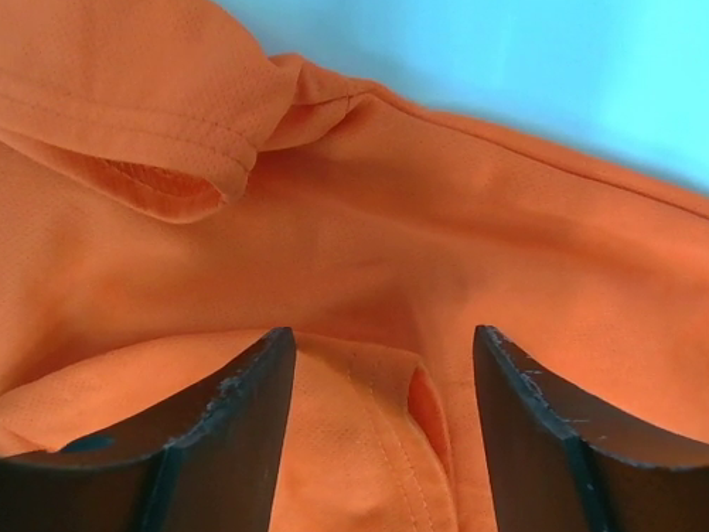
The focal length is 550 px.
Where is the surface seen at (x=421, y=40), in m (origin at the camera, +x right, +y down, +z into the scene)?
(0.019, -0.063, 0.153)

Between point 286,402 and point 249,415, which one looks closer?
point 249,415

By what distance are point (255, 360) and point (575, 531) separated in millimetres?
71

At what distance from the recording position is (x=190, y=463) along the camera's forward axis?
74 millimetres

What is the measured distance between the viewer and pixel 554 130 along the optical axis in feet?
0.522

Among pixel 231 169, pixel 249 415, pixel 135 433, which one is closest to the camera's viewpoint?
pixel 135 433

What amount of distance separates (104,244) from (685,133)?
178 millimetres

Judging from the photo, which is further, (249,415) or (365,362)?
(365,362)

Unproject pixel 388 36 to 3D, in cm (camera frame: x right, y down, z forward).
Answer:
(1.0, -6.4, 15.4)

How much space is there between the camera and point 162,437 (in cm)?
7.8

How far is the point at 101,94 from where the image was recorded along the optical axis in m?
0.150

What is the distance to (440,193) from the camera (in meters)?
0.164

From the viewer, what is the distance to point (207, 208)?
0.158 metres

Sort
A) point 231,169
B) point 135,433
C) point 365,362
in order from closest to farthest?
point 135,433 → point 231,169 → point 365,362

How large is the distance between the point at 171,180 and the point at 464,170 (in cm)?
8.6

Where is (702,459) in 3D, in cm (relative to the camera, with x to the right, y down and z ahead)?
(4.0, 2.2, 6.1)

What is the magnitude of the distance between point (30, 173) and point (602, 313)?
18.0 cm

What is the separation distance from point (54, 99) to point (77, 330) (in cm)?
7.4

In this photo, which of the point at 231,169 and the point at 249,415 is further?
the point at 231,169

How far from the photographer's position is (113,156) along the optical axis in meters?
0.145

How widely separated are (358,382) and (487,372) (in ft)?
0.154

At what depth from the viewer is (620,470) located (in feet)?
0.181

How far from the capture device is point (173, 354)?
179mm
